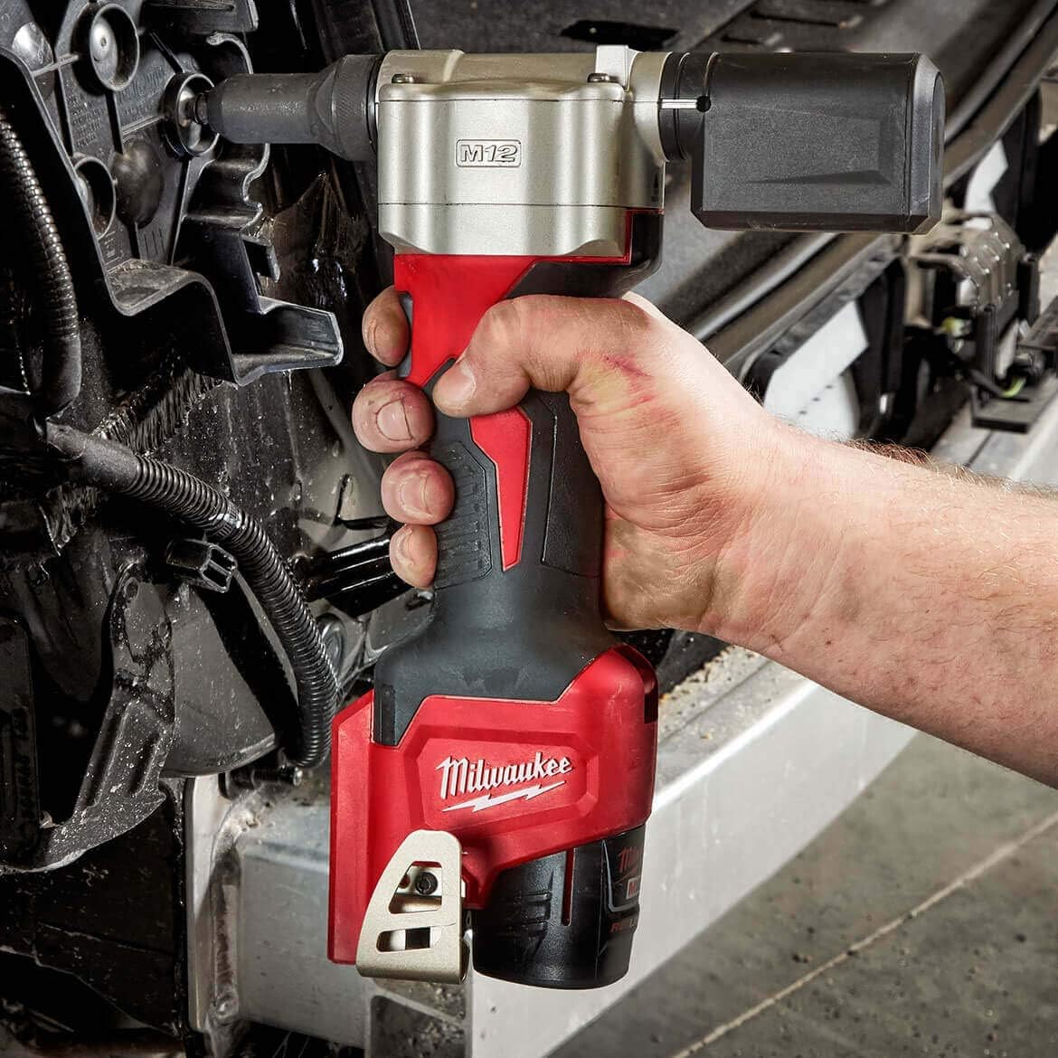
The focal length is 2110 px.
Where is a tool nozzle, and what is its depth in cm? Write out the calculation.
Pixel: (299, 108)
Endpoints: (193, 110), (373, 106)
Span in the image = √((373 − 193)² + (110 − 106)²) = 180 px
Real span ≈ 4.9 cm
Distance from the camera = focal length × real span / span in the image = 2110 × 4.9 / 180 = 57.4 cm
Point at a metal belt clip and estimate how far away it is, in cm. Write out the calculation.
Pixel: (417, 913)
Endpoints: (404, 978), (434, 831)
Span in the image = √((434 − 404)² + (978 − 831)²) = 150 px
Real span ≈ 4.2 cm
Distance from the camera = focal length × real span / span in the image = 2110 × 4.2 / 150 = 59.1 cm
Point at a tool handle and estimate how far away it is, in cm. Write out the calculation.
Pixel: (505, 502)
Endpoints: (489, 696), (523, 260)
Span in the image = √((523 − 489)² + (696 − 260)²) = 437 px
Real span ≈ 12.3 cm
Distance from the camera = focal length × real span / span in the image = 2110 × 12.3 / 437 = 59.4 cm
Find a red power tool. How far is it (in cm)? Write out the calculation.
Pixel: (522, 536)
Endpoints: (446, 975), (623, 48)
Span in the image = √((623 − 446)² + (975 − 48)²) = 944 px
Real span ≈ 26.1 cm
Distance from the camera = focal length × real span / span in the image = 2110 × 26.1 / 944 = 58.3 cm
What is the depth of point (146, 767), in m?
0.653
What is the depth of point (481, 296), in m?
0.573
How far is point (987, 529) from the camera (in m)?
0.641
